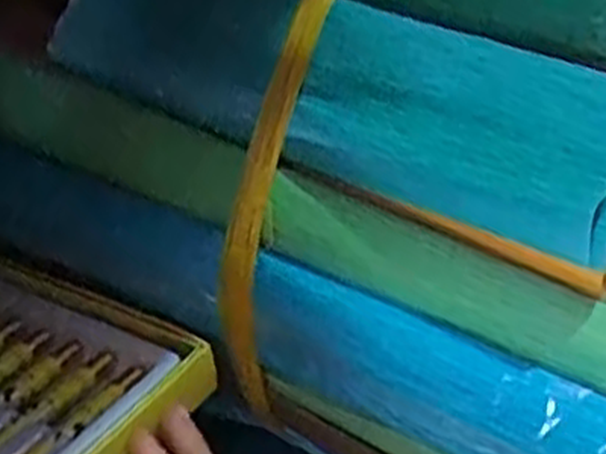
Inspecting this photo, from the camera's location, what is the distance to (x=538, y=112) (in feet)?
0.974

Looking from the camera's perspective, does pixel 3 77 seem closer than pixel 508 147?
No

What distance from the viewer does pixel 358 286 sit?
0.335 meters

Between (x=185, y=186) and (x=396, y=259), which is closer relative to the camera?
(x=396, y=259)

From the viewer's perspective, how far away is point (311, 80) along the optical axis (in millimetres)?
343

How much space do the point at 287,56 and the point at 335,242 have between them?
7.2cm

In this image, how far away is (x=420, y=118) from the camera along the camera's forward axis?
1.044ft

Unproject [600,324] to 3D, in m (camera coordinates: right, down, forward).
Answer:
(0.095, 0.031, 0.298)

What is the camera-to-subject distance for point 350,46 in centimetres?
33.8

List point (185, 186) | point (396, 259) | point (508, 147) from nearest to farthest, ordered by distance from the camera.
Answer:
point (508, 147)
point (396, 259)
point (185, 186)

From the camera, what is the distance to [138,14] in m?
0.393

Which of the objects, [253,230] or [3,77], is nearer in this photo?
[253,230]

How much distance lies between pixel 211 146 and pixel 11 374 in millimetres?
125

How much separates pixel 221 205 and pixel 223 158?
0.018 meters

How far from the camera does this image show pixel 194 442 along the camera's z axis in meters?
0.353

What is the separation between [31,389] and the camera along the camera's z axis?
380mm

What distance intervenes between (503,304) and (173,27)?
0.571 feet

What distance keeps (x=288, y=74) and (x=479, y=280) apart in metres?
0.102

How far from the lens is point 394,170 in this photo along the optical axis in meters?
0.320

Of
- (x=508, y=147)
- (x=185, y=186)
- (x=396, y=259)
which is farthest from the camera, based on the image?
(x=185, y=186)

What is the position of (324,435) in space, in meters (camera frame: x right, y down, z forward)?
(0.009, 0.085, 0.387)

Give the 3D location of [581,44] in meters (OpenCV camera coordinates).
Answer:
(0.094, -0.062, 0.317)

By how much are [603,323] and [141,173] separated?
188 millimetres
